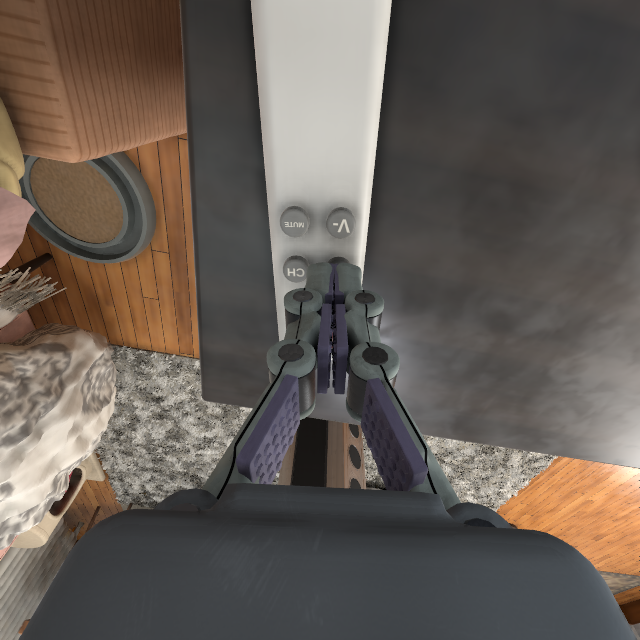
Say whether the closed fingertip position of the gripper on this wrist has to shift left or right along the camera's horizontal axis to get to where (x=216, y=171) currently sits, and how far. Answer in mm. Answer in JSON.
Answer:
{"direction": "left", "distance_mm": 58}

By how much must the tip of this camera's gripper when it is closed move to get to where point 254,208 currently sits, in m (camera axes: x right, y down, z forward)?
(-0.041, -0.052, 0.029)

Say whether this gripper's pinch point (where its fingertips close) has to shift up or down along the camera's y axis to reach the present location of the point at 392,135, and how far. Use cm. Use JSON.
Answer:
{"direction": "up", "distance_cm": 7.8}

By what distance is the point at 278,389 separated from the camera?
0.278 feet

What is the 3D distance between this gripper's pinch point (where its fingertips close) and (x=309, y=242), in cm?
3.7

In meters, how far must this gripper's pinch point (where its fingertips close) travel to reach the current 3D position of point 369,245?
0.056

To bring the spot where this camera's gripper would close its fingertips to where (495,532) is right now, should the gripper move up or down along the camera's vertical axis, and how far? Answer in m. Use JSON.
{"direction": "down", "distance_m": 0.039}

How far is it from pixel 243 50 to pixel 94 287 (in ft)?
4.191

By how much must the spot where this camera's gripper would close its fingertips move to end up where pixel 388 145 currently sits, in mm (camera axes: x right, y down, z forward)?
(27, -75, 9)

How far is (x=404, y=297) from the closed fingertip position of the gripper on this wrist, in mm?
75

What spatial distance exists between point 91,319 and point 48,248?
0.966 ft

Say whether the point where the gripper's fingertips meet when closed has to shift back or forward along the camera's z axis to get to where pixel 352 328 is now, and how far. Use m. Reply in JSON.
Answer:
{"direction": "back", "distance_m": 0.033}

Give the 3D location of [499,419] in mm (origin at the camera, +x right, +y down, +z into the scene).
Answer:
(150, 83, 263)

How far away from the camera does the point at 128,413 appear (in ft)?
5.096

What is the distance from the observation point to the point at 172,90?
692 mm

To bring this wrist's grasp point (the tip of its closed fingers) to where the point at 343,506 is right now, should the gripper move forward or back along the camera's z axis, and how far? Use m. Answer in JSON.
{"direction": "back", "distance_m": 0.088}

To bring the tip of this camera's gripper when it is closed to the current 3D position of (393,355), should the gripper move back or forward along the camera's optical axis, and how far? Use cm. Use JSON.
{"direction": "back", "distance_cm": 4.5}

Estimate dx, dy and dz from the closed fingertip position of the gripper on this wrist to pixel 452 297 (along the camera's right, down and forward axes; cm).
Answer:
(7.7, -0.6, 5.6)

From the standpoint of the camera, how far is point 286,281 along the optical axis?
6.75 inches
